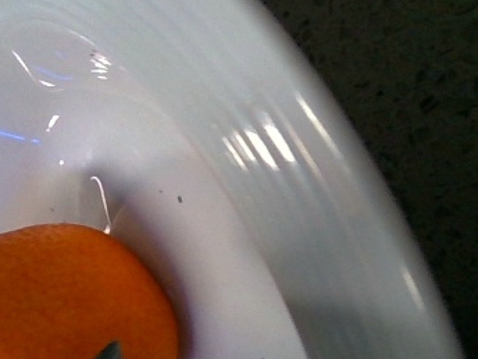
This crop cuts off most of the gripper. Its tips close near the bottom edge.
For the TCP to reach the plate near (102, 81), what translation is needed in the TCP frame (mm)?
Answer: 33 millimetres left, 35 millimetres up and 55 millimetres forward.
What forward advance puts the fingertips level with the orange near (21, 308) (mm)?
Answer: Roughly 29 millimetres.
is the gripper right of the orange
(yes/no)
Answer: Yes.
